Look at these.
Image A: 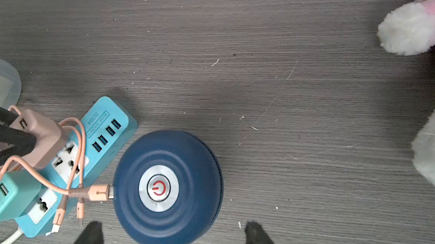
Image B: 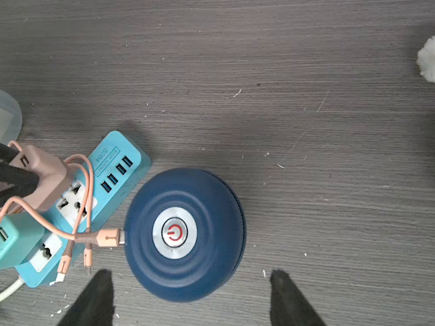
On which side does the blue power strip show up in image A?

left

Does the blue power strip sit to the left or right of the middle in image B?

left

